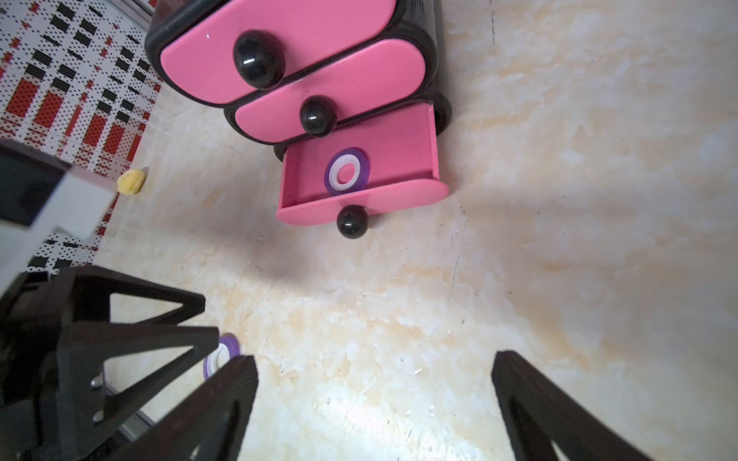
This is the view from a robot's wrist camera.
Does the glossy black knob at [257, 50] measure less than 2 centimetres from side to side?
No.
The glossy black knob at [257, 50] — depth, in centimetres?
The camera is 15.8 centimetres from the glossy black knob at [257, 50].
